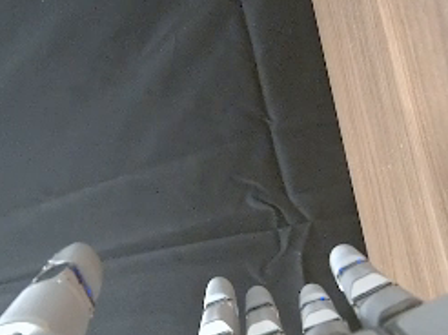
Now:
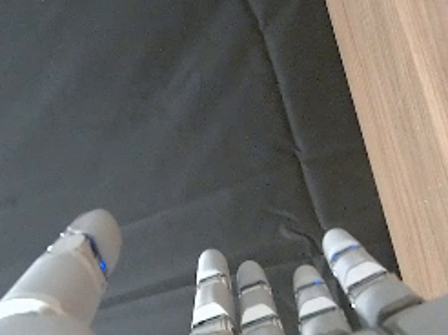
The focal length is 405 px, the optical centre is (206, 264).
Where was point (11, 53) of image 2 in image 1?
out of view
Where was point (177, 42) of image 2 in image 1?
[153, 6]
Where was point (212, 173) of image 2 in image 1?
[181, 139]
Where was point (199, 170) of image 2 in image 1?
[168, 135]
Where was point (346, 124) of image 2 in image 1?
[320, 96]
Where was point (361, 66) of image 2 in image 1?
[335, 33]
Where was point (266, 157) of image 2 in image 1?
[237, 125]
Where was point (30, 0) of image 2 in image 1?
out of view
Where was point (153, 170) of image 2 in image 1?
[121, 133]
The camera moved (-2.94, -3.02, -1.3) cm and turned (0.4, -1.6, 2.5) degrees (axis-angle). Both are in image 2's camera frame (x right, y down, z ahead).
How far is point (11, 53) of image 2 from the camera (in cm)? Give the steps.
Match in image 1: out of view, so can't triangulate
Estimated depth ≈ 63.6 cm
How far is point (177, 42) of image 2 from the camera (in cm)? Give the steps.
Match in image 1: (153, 6)
Lens distortion: small, but non-square pixels can throw off triangulation
Estimated depth ≈ 56.8 cm
